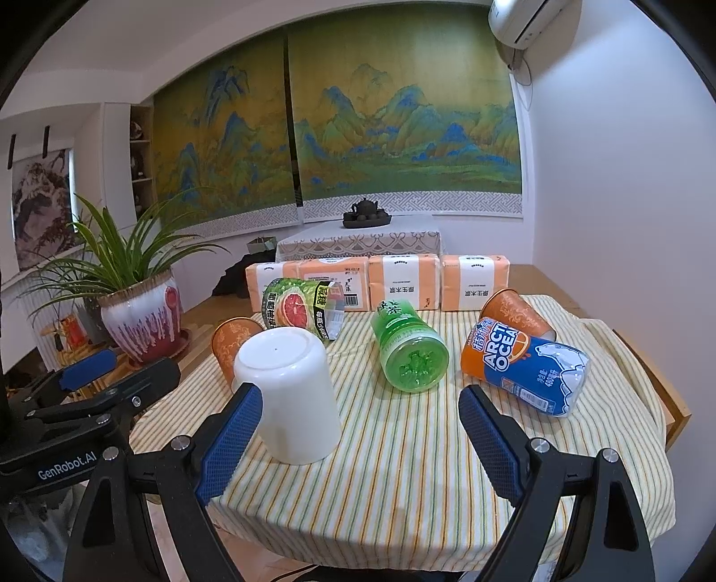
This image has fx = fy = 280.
[request] Less than 700 mm from the camera: is that where the spot at pixel [330, 365] is?
A. Yes
B. No
[reply] A. Yes
[request] From the Arctic Ocean can at pixel [526, 374], how far is the green bottle at pixel [407, 349]?
A. 112 mm
B. 191 mm
[reply] A. 112 mm
[request] Which has the lower depth value, the green bottle at pixel [407, 349] or the spot at pixel [154, 344]?
A. the spot at pixel [154, 344]
B. the green bottle at pixel [407, 349]
[reply] B. the green bottle at pixel [407, 349]
[request] For the Arctic Ocean can at pixel [526, 374] and the spot at pixel [221, 391], which is farther from the camera?
A. the spot at pixel [221, 391]
B. the Arctic Ocean can at pixel [526, 374]
[reply] A. the spot at pixel [221, 391]
[request] Ranking the spot at pixel [516, 257] and the spot at pixel [221, 211] by distance from the camera, which comes out farther?
A. the spot at pixel [516, 257]
B. the spot at pixel [221, 211]
[reply] B. the spot at pixel [221, 211]
